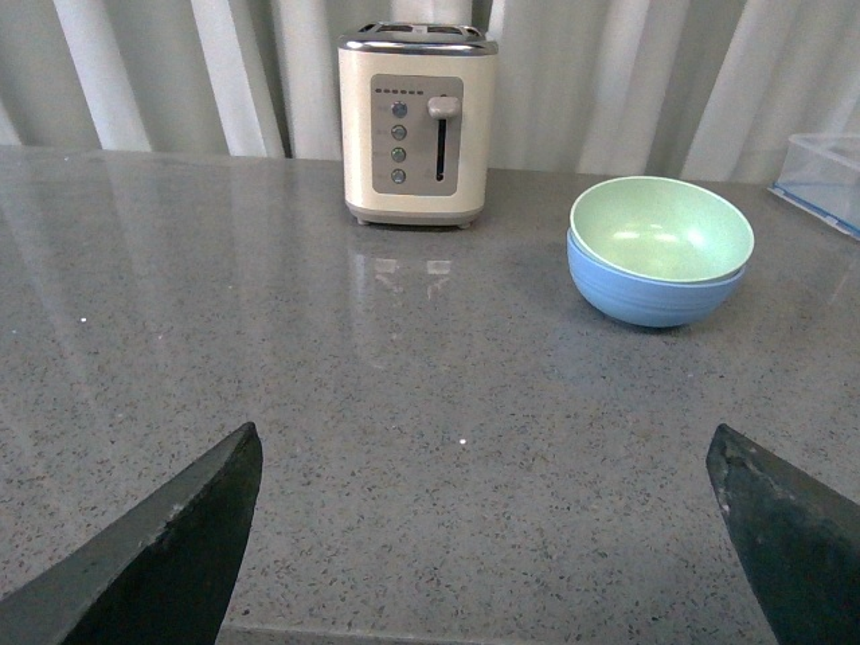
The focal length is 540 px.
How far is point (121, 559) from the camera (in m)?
0.065
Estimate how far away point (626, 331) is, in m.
0.420
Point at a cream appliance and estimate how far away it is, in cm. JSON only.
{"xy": [417, 81], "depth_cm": 48.5}
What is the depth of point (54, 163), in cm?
75.1
